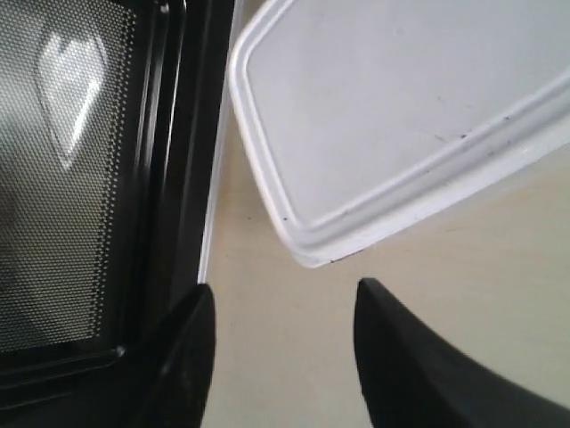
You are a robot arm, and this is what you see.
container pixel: (393, 116)
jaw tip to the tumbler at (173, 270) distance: Not in this picture
